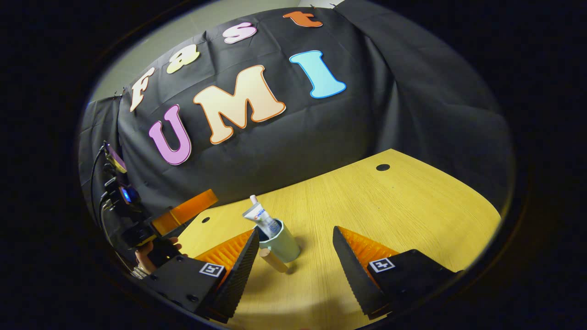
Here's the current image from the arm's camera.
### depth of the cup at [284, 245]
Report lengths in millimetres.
237

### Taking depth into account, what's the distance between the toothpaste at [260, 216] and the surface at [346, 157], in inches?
20.4

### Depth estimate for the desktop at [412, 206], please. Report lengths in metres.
0.251

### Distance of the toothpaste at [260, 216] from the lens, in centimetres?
23.3

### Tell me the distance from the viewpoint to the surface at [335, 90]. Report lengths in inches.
20.1

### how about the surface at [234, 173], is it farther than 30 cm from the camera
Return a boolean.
true

